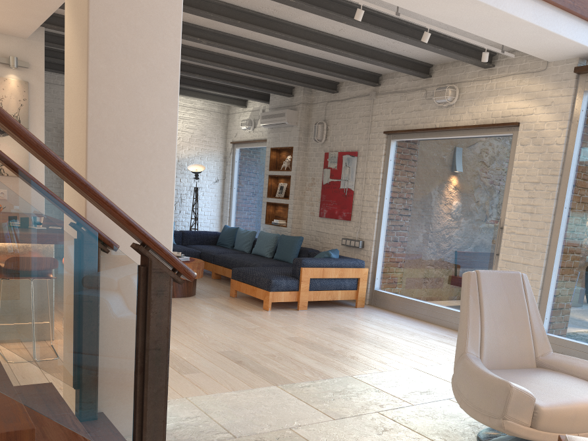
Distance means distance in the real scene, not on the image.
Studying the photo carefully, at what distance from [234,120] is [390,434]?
28.8ft

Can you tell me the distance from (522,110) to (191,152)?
6608 millimetres

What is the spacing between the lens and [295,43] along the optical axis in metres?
6.80

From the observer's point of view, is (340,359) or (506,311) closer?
(506,311)

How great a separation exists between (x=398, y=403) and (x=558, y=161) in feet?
10.4

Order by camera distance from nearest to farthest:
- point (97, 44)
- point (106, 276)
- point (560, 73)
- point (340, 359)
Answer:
point (106, 276), point (97, 44), point (340, 359), point (560, 73)

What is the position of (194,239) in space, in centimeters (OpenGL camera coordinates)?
(-174, -35, -1017)

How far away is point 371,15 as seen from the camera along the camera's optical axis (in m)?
5.51

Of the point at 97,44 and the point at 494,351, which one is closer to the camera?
the point at 97,44

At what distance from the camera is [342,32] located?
20.4 feet

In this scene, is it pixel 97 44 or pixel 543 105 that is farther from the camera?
pixel 543 105

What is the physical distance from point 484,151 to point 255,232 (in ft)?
13.7

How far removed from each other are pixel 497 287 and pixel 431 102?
13.0 feet

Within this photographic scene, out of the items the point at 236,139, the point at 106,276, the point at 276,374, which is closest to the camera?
the point at 106,276

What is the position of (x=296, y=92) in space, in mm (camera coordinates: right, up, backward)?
(42, 1932, -9262)

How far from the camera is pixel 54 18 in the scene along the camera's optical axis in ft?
21.6

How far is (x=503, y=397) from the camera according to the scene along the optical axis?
2.77 meters

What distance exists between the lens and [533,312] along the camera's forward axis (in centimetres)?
365

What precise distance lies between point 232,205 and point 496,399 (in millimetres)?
8883

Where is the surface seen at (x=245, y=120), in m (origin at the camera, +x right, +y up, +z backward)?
(-0.86, 1.75, -10.64)

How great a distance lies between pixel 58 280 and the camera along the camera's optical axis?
1.84m

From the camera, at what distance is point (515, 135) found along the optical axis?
6172mm

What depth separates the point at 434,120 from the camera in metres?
7.08
